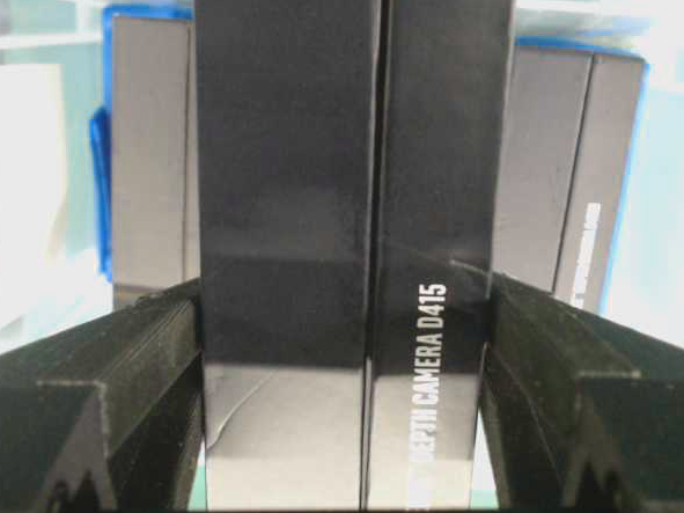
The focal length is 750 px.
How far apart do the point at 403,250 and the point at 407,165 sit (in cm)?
1.5

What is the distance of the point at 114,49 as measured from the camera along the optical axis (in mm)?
303

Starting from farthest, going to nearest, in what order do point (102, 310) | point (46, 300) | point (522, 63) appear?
1. point (102, 310)
2. point (46, 300)
3. point (522, 63)

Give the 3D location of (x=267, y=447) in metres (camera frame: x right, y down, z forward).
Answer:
(-0.015, 0.038, 0.151)

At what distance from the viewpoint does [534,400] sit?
10.7 centimetres

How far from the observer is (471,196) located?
131 mm

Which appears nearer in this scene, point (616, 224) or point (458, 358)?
point (458, 358)

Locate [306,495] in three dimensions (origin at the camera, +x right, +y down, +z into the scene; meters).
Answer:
(-0.007, 0.049, 0.155)

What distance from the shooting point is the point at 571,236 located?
0.312 metres

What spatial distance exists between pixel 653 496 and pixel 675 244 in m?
0.385

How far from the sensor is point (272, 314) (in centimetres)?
14.0

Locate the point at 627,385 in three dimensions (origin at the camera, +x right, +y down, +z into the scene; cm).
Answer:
(3.4, 1.5, 8.8)

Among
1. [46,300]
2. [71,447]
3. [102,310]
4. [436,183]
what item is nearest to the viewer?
[71,447]

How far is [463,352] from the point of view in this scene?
141 mm

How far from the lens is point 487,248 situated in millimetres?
134

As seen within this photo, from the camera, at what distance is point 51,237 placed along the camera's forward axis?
352mm

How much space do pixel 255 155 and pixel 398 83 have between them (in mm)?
27

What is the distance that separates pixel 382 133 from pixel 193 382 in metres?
0.055

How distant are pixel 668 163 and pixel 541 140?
14.9 cm

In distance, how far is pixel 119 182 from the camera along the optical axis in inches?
12.47

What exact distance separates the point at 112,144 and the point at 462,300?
21.8 cm

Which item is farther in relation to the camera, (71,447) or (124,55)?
(124,55)

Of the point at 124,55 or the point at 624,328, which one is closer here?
the point at 624,328
